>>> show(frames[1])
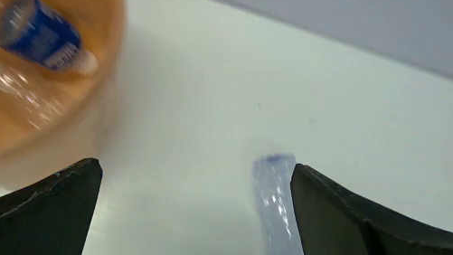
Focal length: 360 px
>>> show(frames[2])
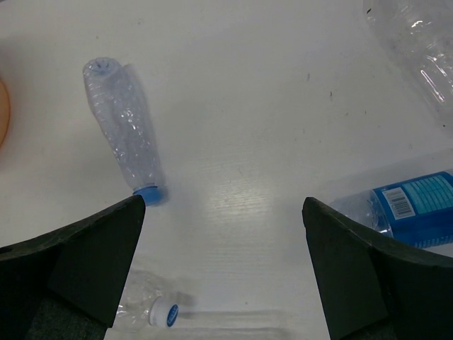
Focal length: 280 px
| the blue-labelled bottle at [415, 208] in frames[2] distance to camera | 0.233m |
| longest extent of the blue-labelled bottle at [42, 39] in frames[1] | 0.103m |
